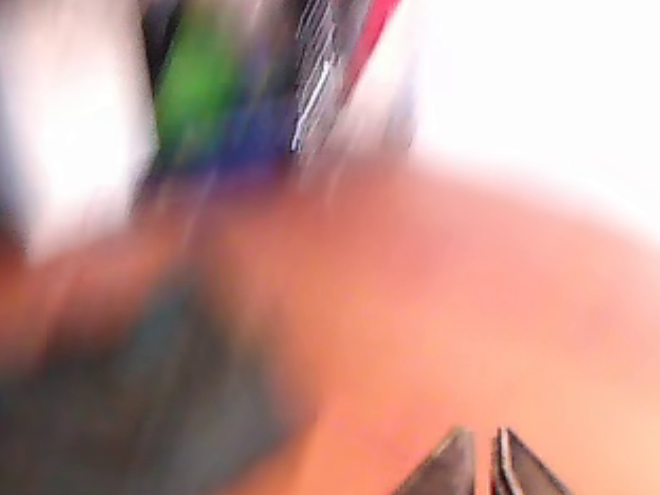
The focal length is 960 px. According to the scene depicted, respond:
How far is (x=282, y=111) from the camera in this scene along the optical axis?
102.5 cm

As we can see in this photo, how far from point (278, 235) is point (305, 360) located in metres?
0.18

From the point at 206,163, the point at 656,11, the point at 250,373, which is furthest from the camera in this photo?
the point at 206,163

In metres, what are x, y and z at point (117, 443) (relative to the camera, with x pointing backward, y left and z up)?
(-0.558, 0.116, -0.109)

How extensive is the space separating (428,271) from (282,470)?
0.24 m

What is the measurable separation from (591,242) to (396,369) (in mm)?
244

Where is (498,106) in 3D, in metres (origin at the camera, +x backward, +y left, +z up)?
(-0.916, -0.161, 0.136)

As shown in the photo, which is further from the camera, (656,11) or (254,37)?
(254,37)

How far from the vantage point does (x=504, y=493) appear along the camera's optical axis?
0.351ft

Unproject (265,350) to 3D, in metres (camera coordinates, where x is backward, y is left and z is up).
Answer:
(-0.638, 0.041, -0.067)

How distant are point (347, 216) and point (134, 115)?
0.735ft

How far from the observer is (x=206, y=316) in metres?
0.68

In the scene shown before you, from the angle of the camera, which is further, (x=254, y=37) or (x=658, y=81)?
(x=254, y=37)

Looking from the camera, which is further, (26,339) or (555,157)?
(555,157)

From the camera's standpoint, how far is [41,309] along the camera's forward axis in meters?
0.69

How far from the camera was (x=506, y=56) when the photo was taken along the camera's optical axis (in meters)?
0.89

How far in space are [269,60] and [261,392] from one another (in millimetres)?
516

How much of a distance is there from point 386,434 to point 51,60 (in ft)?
1.53

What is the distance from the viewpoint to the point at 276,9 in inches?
39.91

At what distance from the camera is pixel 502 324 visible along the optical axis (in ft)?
2.15

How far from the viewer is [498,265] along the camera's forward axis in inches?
28.97

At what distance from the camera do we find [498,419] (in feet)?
1.84

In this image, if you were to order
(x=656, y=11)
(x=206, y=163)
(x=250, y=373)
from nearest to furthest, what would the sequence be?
(x=250, y=373) → (x=656, y=11) → (x=206, y=163)
